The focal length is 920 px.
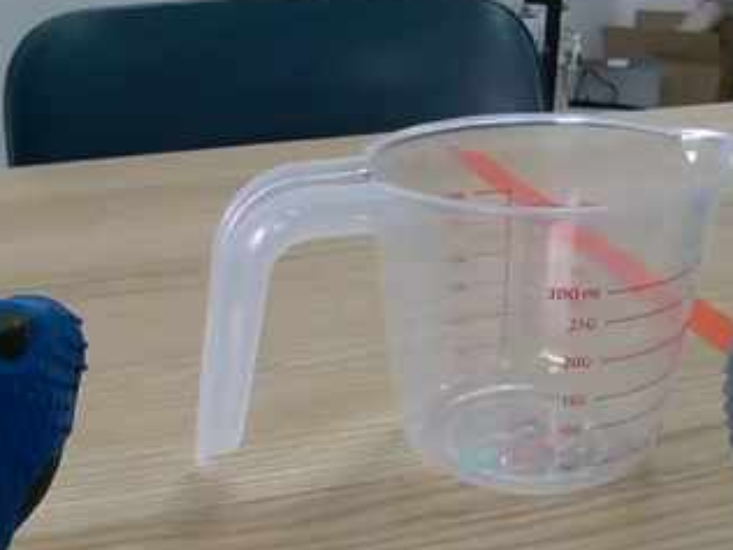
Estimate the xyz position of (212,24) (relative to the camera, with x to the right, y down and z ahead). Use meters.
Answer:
(-0.124, -0.200, 0.743)

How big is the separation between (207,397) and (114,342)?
100 millimetres

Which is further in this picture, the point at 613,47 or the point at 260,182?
the point at 613,47

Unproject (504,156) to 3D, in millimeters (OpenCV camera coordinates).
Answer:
(40, -34, 274)

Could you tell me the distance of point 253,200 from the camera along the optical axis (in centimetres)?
23.7

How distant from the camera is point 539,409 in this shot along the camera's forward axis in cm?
23.1

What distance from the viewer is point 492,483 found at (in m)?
0.246

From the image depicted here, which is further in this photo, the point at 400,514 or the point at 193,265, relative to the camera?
the point at 193,265

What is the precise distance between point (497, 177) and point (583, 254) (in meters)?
0.066

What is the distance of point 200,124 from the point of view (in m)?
0.736

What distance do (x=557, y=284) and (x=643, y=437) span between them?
2.42 inches

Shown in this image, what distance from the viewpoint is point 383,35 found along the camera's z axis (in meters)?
0.775

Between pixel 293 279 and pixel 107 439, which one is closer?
pixel 107 439

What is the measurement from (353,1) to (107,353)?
0.520 m

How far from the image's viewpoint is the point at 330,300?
14.59 inches

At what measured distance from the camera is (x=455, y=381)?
0.771ft

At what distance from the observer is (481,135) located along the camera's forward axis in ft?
0.894

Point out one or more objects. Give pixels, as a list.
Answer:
- empty beaker [536,330]
